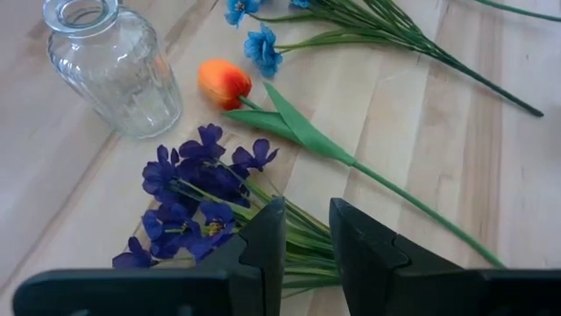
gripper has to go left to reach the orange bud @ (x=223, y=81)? Yes
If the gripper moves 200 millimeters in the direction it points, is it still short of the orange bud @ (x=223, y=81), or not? No
